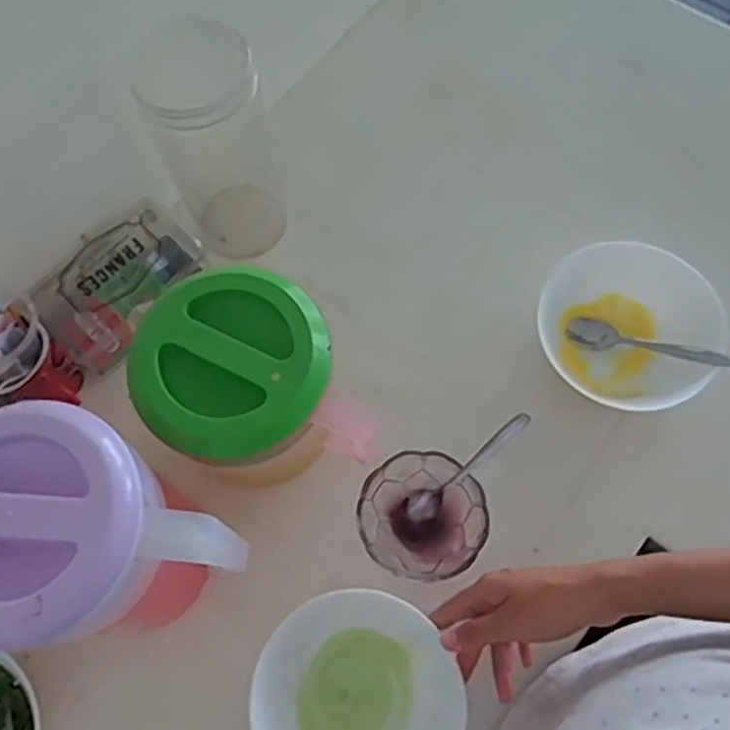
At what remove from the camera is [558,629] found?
18.89 inches

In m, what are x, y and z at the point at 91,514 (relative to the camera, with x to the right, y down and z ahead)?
(-0.143, 0.078, 0.377)

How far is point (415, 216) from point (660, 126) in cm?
31.6

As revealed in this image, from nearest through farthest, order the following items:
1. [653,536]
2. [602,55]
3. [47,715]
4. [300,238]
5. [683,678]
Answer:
[683,678] → [47,715] → [653,536] → [300,238] → [602,55]

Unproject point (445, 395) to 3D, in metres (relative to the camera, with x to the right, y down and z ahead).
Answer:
(0.070, 0.026, 0.643)

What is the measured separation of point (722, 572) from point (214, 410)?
1.057 feet

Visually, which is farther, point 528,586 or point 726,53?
point 726,53

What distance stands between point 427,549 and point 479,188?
13.31 inches

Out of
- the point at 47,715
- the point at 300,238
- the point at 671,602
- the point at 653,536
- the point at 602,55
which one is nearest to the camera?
the point at 671,602

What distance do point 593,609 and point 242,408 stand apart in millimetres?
257

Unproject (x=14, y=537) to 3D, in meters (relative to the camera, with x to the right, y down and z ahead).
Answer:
(-0.181, 0.089, 0.372)

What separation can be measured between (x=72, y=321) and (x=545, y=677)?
0.47 meters

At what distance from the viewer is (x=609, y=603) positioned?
1.526 ft

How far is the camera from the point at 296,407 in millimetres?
481

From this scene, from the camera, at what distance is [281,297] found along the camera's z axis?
0.50 meters

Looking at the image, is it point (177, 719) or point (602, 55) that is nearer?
point (177, 719)

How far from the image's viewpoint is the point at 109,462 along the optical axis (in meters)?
0.39

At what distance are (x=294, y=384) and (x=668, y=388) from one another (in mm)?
315

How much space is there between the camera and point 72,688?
0.52 m

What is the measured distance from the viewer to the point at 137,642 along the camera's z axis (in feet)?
1.78

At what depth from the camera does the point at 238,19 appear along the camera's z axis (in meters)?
0.58

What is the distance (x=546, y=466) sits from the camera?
60.5 centimetres
